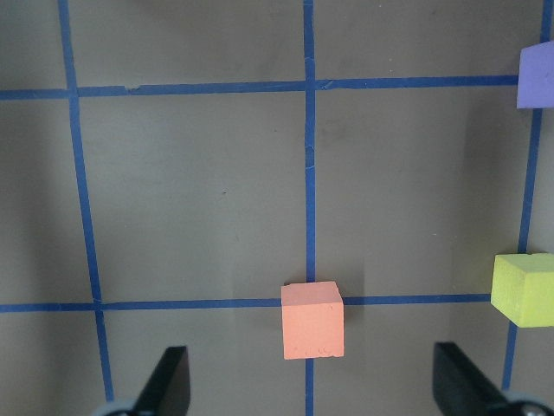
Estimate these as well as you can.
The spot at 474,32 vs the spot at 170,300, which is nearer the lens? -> the spot at 474,32
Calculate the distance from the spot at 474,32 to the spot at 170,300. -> 42.9 centimetres
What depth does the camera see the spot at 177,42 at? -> 40.2 centimetres
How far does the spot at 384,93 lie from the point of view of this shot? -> 41.2 centimetres
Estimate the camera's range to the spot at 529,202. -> 43.6 centimetres
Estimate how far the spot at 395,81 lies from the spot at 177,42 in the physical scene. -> 22.2 centimetres
